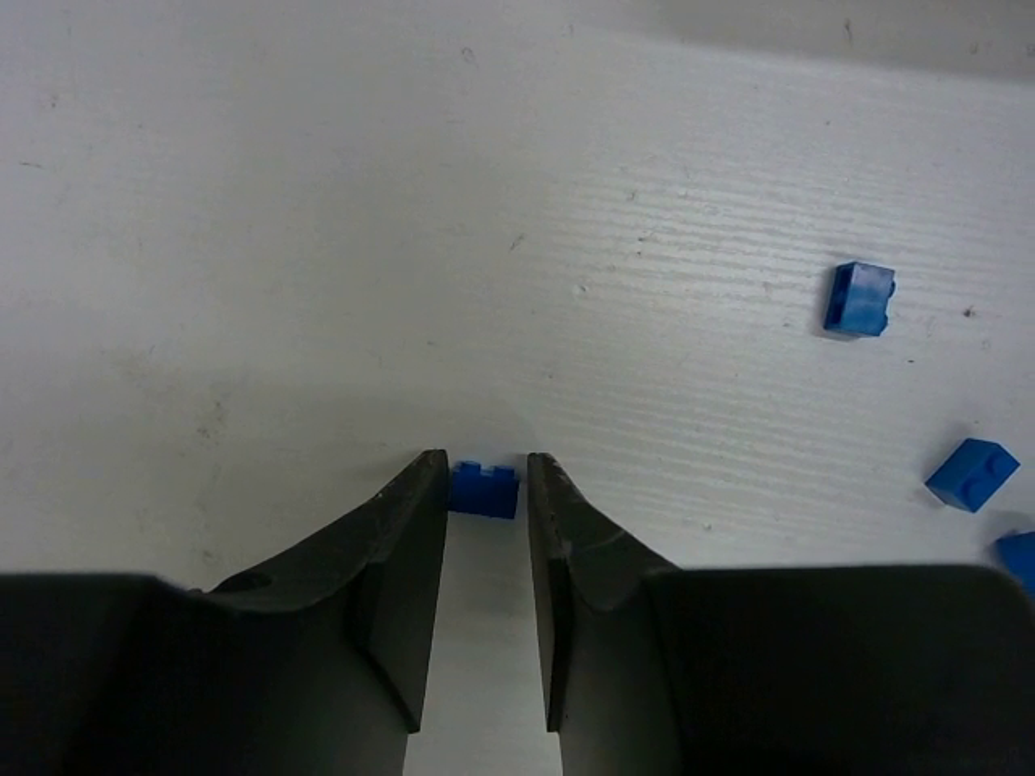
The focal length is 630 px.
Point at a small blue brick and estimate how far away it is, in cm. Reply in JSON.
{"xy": [979, 468], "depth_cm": 14.4}
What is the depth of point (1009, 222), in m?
0.149
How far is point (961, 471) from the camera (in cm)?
14.6
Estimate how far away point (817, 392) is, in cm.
15.1
